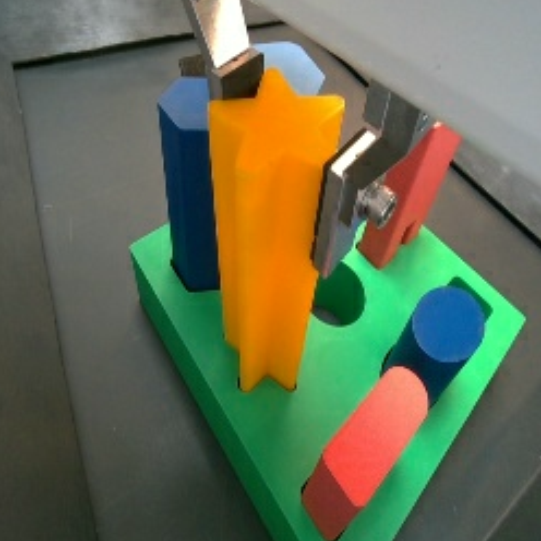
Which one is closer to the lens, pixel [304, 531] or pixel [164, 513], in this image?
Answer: Pixel [304, 531]
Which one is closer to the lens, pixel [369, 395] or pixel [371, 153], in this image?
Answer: Pixel [371, 153]
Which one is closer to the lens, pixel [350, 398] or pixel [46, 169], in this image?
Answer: Pixel [350, 398]
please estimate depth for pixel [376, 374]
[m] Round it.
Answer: 0.24 m
